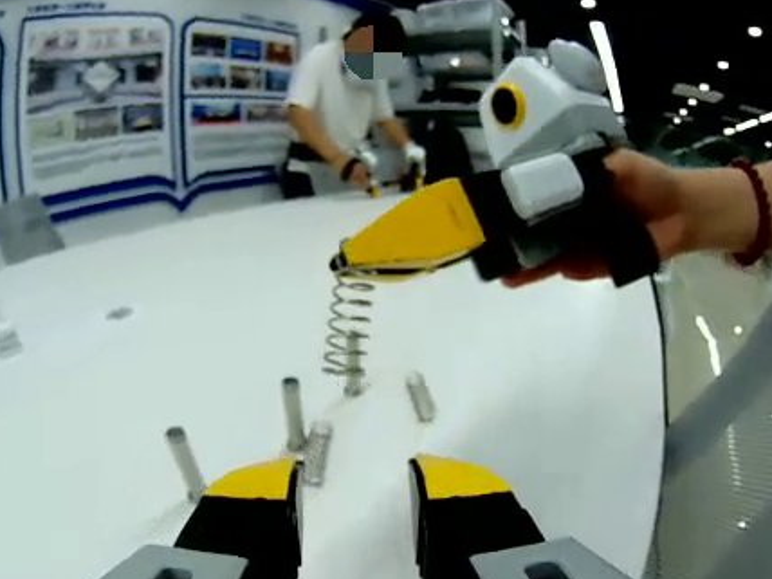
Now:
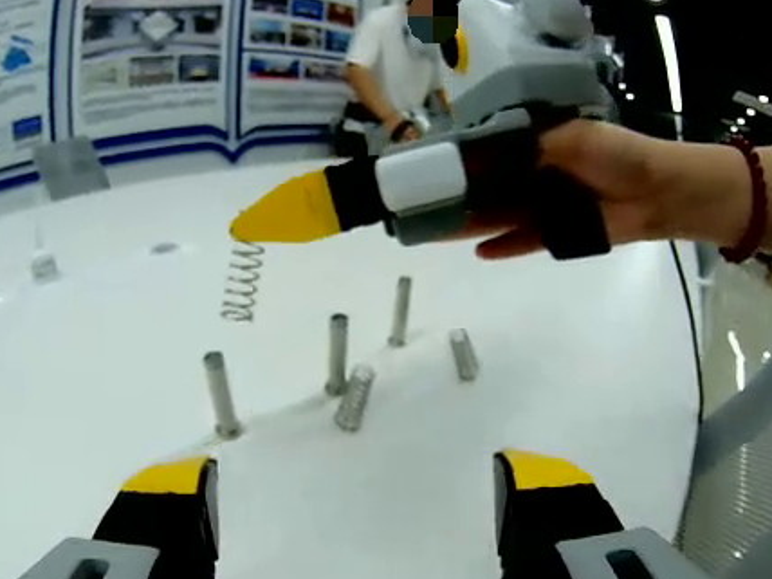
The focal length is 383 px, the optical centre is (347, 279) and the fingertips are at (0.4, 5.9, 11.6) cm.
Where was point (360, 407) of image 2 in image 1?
[322, 461]
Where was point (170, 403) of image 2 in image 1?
[140, 474]
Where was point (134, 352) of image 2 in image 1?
[100, 426]
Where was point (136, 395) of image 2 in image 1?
[107, 469]
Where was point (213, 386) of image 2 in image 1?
[179, 458]
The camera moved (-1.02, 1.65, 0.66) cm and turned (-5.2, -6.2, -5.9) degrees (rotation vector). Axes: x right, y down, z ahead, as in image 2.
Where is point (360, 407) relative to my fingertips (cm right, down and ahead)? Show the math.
Match in image 1: (322, 461)
Lens distortion: too large to triangulate
Estimated depth ≈ 23.8 cm
Right of the camera ≈ 0.8 cm
Down from the camera ≈ 8.3 cm
Offset = (right, down, depth) - fingertips = (0.8, 8.3, 23.8) - (0.4, 5.9, 11.6) = (0.4, 2.4, 12.2) cm
Between the fingers? no
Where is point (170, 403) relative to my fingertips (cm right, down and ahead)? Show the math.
Match in image 1: (140, 474)
Lens distortion: too large to triangulate
Estimated depth ≈ 23.3 cm
Right of the camera ≈ -12.2 cm
Down from the camera ≈ 8.5 cm
Offset = (right, down, depth) - fingertips = (-12.2, 8.5, 23.3) - (0.4, 5.9, 11.6) = (-12.6, 2.6, 11.7) cm
Between the fingers? no
